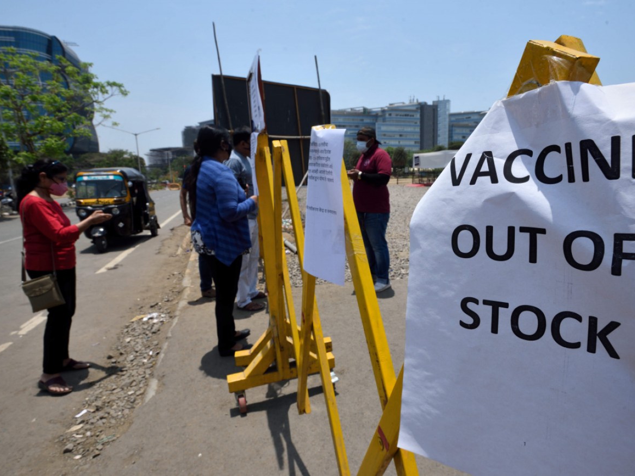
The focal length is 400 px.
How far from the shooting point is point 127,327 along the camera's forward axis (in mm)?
4808

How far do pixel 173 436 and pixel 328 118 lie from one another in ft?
12.0

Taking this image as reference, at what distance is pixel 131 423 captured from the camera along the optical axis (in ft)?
9.14

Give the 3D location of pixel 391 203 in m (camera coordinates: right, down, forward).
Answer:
(3.32, -1.54, 17.63)

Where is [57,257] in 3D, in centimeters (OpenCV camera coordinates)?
(-209, 16, 330)

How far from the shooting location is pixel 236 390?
286 cm

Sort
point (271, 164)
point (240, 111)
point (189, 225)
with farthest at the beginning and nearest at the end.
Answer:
1. point (240, 111)
2. point (189, 225)
3. point (271, 164)

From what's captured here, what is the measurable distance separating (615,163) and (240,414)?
2.71 m

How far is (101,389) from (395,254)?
4.90 metres

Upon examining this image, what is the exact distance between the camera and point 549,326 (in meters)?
0.79

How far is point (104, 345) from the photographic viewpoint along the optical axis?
434 centimetres

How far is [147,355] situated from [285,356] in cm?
173

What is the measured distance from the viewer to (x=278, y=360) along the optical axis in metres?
2.96

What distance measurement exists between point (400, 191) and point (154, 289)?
23.0 m

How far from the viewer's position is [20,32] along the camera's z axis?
218 ft

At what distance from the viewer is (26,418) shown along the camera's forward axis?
3.05m

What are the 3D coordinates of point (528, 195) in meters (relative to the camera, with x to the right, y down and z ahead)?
(0.43, -0.09, 0.80)

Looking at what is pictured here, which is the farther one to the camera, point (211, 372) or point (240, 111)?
point (240, 111)

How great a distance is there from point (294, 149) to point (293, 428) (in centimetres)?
261

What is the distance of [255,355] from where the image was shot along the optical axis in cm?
315

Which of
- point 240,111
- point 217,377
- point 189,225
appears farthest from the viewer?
point 240,111

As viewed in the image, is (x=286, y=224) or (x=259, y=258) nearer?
(x=259, y=258)

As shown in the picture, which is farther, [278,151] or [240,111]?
[240,111]
